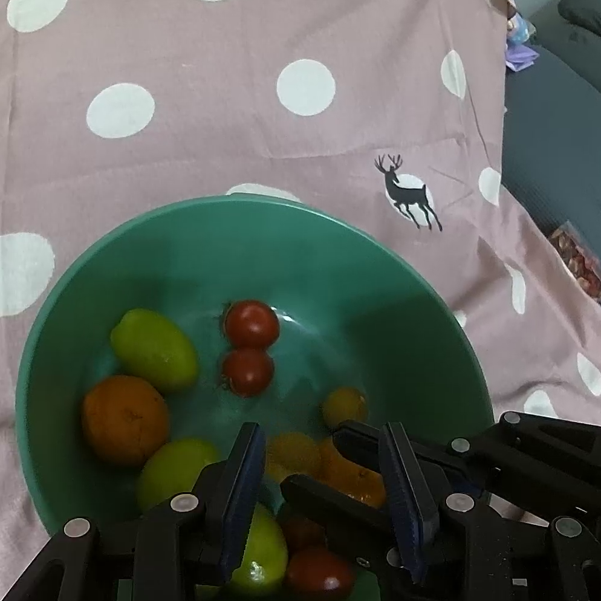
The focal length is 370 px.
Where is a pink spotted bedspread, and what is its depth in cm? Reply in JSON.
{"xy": [71, 90], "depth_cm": 23.4}
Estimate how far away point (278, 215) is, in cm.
18.8
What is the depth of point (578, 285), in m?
0.436
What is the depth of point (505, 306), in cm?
36.9
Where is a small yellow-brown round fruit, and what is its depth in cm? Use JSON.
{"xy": [346, 404], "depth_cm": 20.2}
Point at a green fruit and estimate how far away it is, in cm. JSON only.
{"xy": [151, 346], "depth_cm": 16.7}
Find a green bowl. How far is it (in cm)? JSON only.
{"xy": [363, 322], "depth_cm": 22.6}
